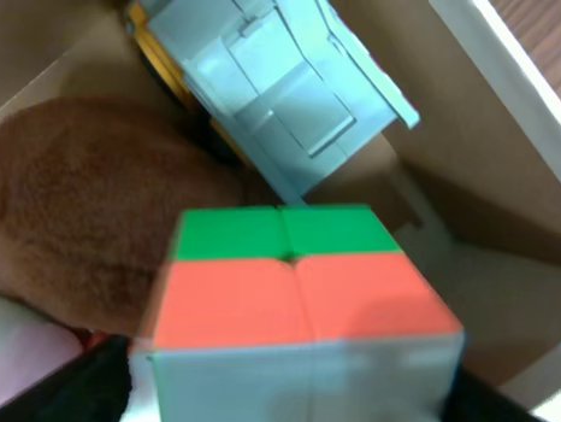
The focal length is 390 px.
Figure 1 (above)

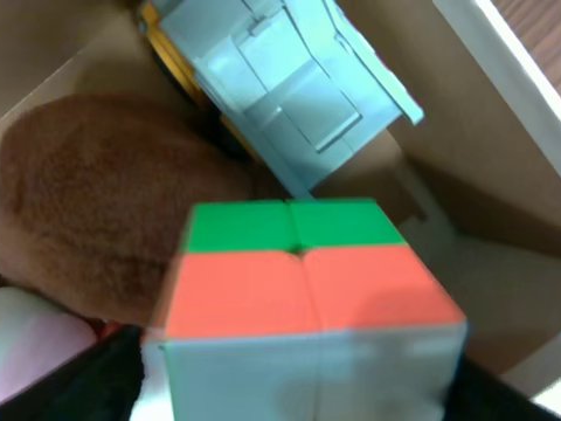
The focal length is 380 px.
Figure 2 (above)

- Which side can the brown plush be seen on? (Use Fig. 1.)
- Left
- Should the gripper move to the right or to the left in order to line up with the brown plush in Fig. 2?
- Left
